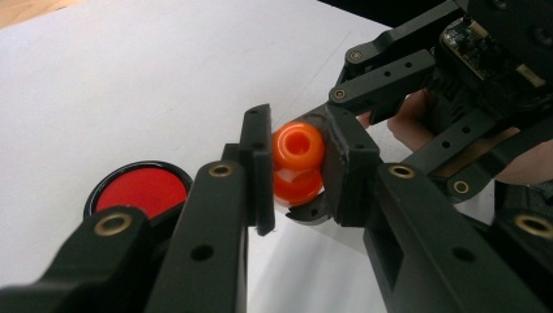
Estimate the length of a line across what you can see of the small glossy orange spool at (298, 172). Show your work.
Physical size ≈ 3.0 cm
Edges: (298, 123), (298, 204)
Size in the image = 204 − 123 = 81 px
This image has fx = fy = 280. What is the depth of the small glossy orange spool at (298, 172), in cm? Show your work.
Distance = focal length × physical size / size in the image = 280 × 3.0 / 81 = 10.4 cm
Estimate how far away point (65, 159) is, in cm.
20.7
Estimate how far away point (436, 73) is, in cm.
12.8
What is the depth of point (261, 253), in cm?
18.6
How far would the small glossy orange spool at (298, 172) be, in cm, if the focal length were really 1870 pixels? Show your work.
Distance = focal length × physical size / size in the image = 1870 × 3.0 / 81 = 69.3 cm
